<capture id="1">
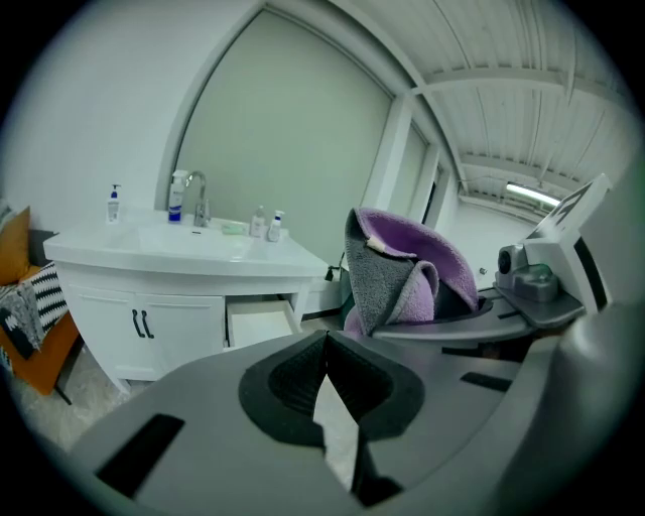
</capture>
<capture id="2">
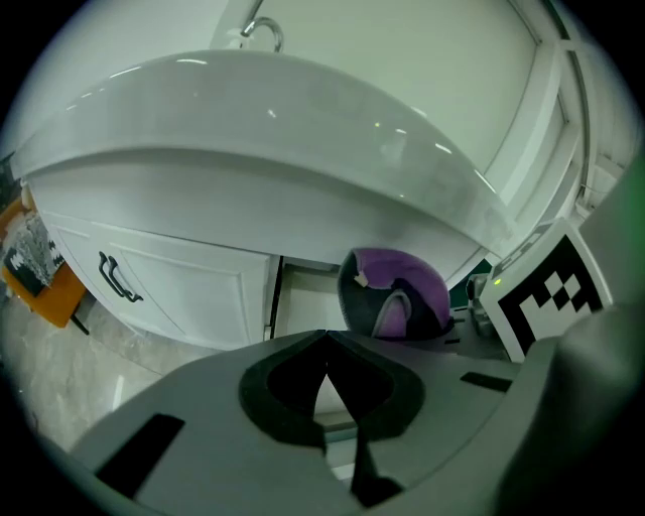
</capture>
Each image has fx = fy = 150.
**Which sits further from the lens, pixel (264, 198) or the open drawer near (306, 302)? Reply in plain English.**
the open drawer near (306, 302)

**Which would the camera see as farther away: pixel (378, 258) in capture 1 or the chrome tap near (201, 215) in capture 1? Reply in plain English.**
The chrome tap near (201, 215) in capture 1 is further.

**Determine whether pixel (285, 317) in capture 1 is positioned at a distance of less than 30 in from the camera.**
yep

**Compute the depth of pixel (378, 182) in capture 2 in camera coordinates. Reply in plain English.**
Roughly 2.8 in.

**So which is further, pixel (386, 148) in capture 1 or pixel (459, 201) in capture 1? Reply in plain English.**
Farther: pixel (459, 201) in capture 1

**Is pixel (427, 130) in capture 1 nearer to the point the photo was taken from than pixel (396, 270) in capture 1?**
nope

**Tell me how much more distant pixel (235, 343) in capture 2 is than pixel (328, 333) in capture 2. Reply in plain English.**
9.6 in more distance.

